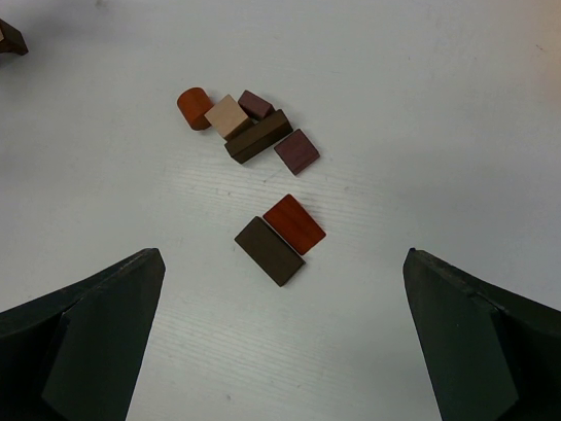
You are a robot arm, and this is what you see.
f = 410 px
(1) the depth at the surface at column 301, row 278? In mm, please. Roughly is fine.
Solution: 357
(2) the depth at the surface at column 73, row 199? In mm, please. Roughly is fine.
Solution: 407
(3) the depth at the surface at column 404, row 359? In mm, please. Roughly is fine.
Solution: 335
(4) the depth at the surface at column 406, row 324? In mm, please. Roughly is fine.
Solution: 338
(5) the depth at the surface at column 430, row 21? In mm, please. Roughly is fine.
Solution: 360
